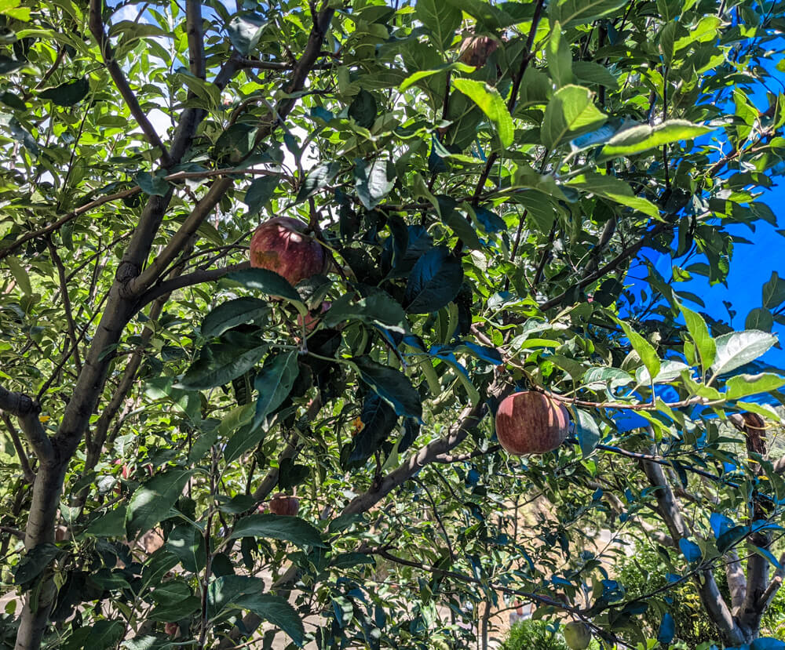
The object referred to as the green leaf @ (x=651, y=137) is roughly 3.3 in long.
Measured along its longest side, the red apple @ (x=287, y=249) is about 3.3 in.
The distance between the lens and the green leaf @ (x=651, y=137) is 20.6 in.
